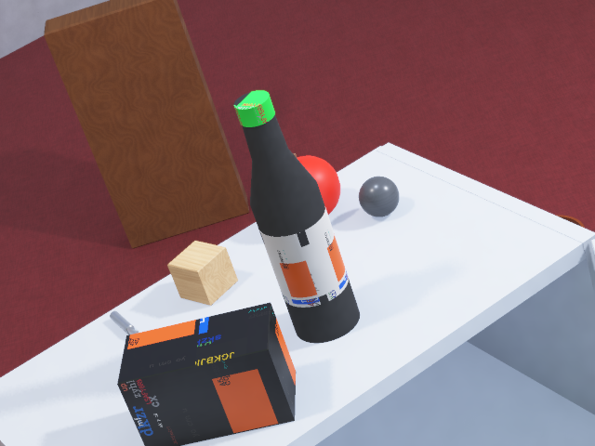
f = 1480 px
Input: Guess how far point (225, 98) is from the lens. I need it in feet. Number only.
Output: 13
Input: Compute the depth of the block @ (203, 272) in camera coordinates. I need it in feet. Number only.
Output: 5
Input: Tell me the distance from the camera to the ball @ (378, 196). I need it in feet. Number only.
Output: 5
